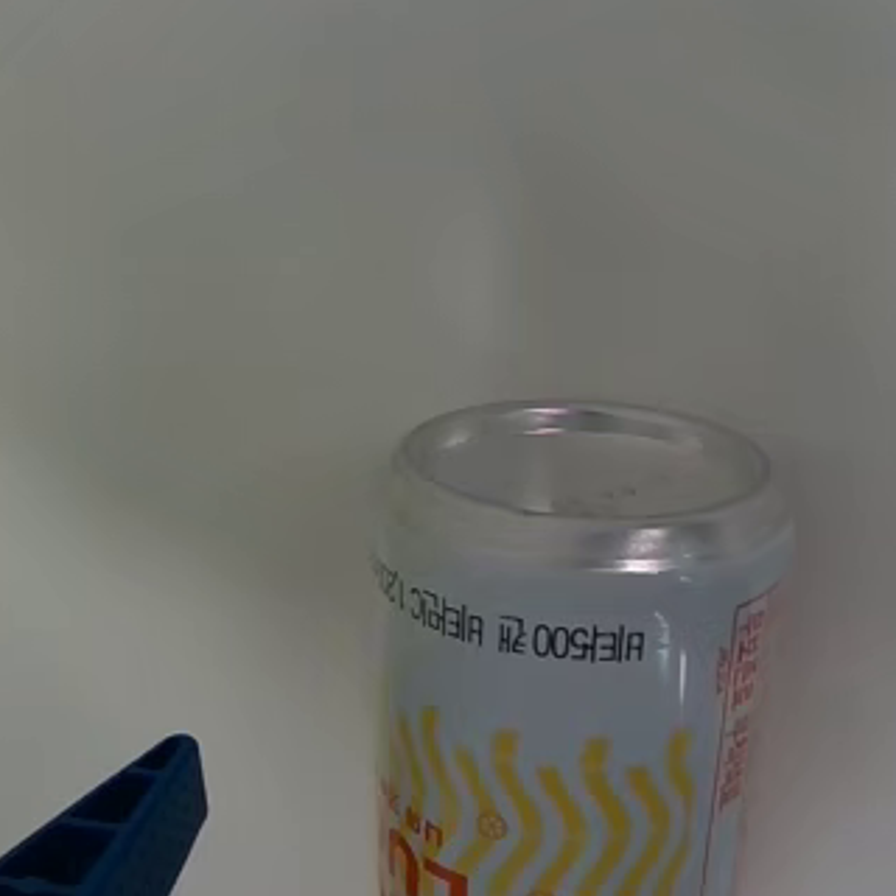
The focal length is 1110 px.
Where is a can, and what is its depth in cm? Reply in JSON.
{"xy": [572, 855], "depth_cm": 12.7}
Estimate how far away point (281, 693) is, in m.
0.193
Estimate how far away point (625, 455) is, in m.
0.160
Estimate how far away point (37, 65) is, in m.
0.172
